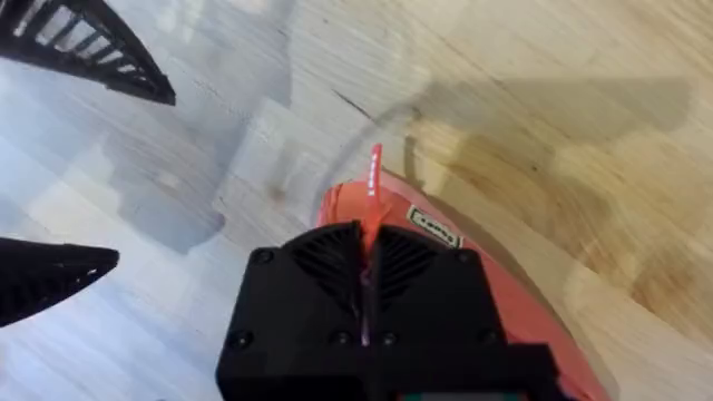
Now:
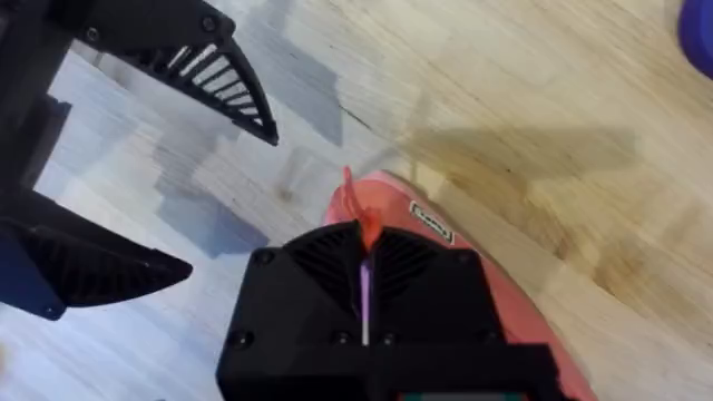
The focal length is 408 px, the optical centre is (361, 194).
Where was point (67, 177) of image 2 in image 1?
[42, 172]
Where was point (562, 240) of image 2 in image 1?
[595, 249]
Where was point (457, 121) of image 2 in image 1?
[474, 110]
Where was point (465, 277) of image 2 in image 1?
on the gripper
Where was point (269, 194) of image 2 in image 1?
[259, 193]
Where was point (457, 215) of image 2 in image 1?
[472, 219]
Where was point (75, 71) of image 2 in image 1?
hidden
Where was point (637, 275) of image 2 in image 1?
[684, 291]
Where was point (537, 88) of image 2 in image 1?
[573, 69]
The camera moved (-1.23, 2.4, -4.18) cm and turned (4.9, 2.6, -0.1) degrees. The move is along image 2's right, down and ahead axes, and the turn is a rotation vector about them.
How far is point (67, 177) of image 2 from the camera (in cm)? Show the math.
Same point in image 1: (42, 172)
Lens distortion: small
Corrected for the turn = (42, 172) rotated by (-4.9, -2.6, 0.1) degrees = (11, 206)
Parallax in x = 11 - 67 = -56 px
Pixels from centre = 11 - 361 = -350 px
Depth = (focal length * move right - pixels from centre * move ahead) / parallax = (408 * (-1.23) - (-350) * (-4.18)) / (-56) = (-501.84 - 1463) / (-56) = -1964.84 / (-56) = 35.1 cm
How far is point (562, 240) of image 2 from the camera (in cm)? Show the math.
Same point in image 1: (595, 249)
Lens distortion: small
Corrected for the turn = (595, 249) rotated by (-4.9, -2.6, 0.1) degrees = (574, 284)
Parallax in y = 284 - 240 = 44 px
Pixels from centre = 284 - 194 = 90 px
Depth = (focal length * move down - pixels from centre * move ahead) / parallax = (408 * 2.4 - 90 * (-4.18)) / 44 = (979.2 - (-376.2)) / 44 = 1355.4 / 44 = 30.8 cm
